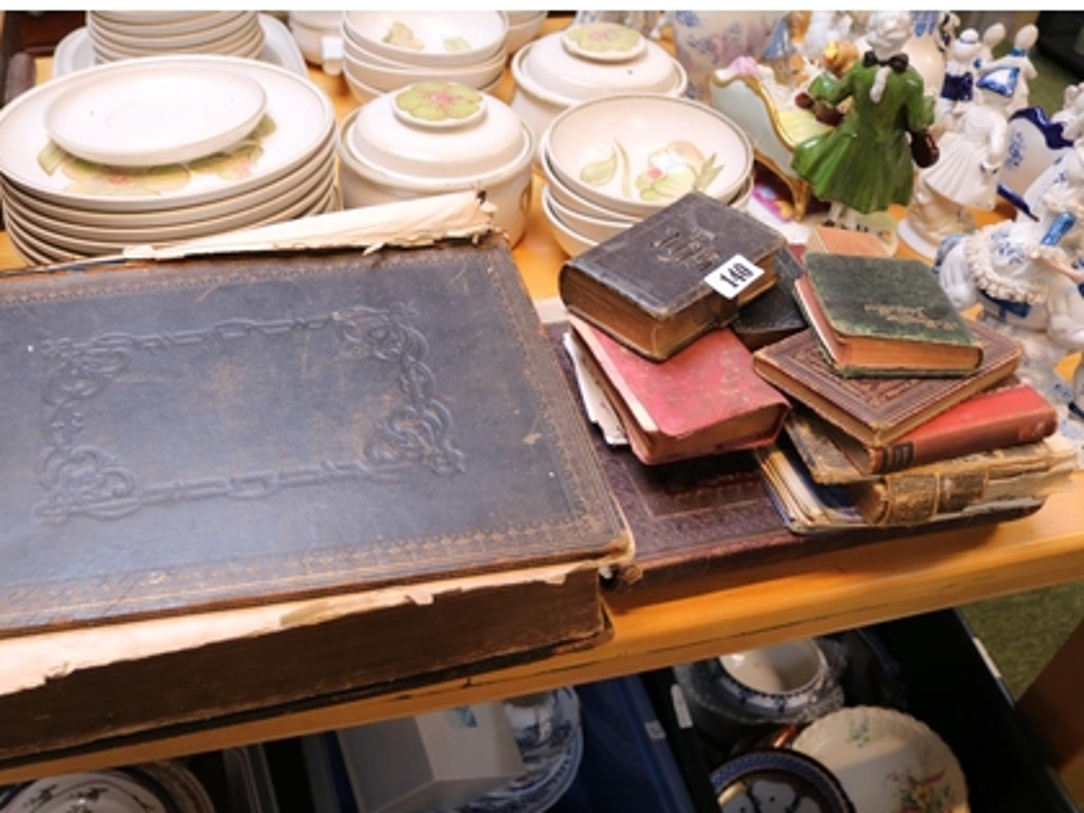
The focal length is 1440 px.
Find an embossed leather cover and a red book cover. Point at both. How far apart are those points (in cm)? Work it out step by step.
Embossed leather cover: pixel (228, 442), depth ≈ 78.6 cm
Red book cover: pixel (685, 396), depth ≈ 81.3 cm
Offset across the image ≈ 25.5 cm
Depth offset = 81.3 - 78.6 = 2.7 cm
Total distance = √(offset across the image² + depth offset²) = √(25.5² + 2.7²) = 25.6 cm
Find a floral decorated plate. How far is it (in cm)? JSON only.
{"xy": [163, 181], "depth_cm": 92.5}
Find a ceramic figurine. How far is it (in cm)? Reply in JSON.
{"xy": [868, 127], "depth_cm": 99.3}
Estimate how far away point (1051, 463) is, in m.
0.824
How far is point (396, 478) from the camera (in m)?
0.775
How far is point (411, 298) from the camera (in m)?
0.862
